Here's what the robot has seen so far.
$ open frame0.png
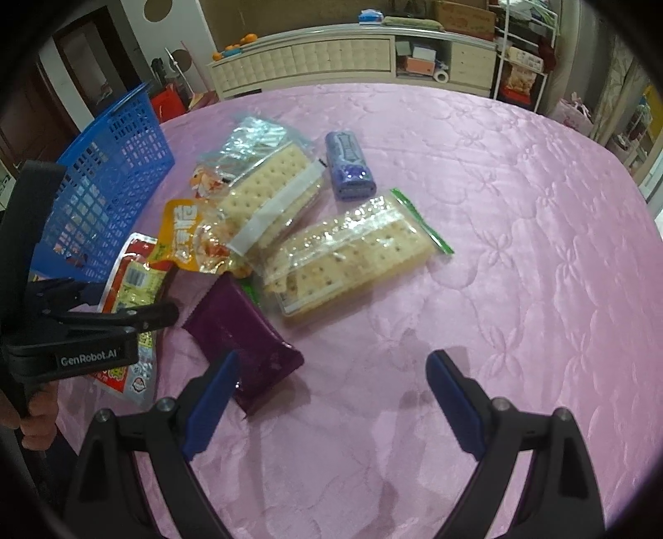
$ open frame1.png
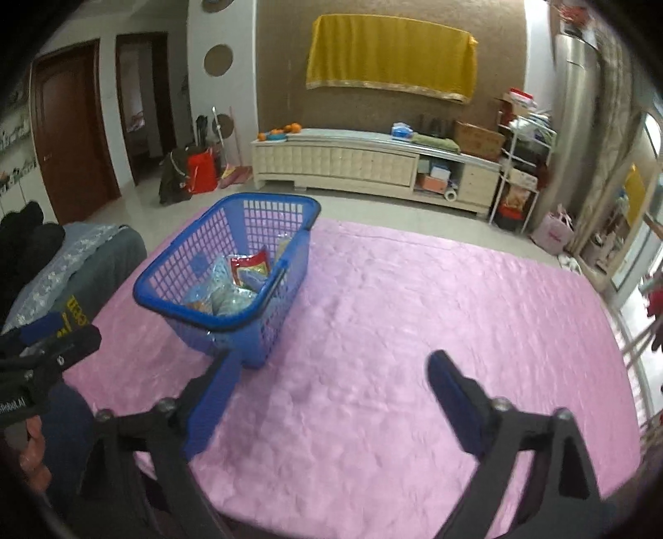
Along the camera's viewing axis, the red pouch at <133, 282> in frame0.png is 14.6 centimetres out.
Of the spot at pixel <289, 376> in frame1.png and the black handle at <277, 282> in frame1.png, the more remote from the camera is the spot at pixel <289, 376> in frame1.png.
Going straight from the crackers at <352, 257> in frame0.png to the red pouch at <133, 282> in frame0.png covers 16.2 centimetres.
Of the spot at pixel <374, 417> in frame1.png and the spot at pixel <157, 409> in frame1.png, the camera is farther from the spot at pixel <374, 417> in frame1.png.
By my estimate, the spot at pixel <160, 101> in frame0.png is 111.6 centimetres from the camera.
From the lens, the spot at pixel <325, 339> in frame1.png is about 34.5 centimetres away.
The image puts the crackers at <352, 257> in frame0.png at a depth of 15.5 centimetres.
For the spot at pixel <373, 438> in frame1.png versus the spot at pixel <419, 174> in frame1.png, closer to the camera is the spot at pixel <373, 438> in frame1.png.
